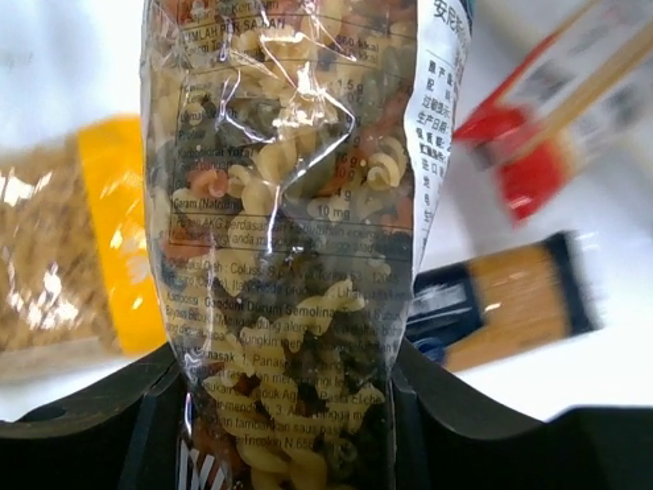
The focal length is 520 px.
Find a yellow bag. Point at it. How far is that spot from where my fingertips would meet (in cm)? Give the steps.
Where the fingertips would meet: at (294, 319), depth ≈ 14.9 cm
Yellow bag: at (34, 272), depth ≈ 33.5 cm
Ahead = object depth - fingertip depth = 33.5 - 14.9 = 18.6 cm
Right of the fingertips ≈ -17.7 cm
Down from the fingertips ≈ -0.6 cm
Straight-line distance = sqrt(ahead^2 + right^2 + down^2) = sqrt(18.6^2 + (-17.7)^2 + (-0.6)^2) = 25.7 cm
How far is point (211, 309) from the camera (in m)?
0.090
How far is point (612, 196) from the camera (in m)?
0.418
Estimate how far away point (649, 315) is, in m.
0.413
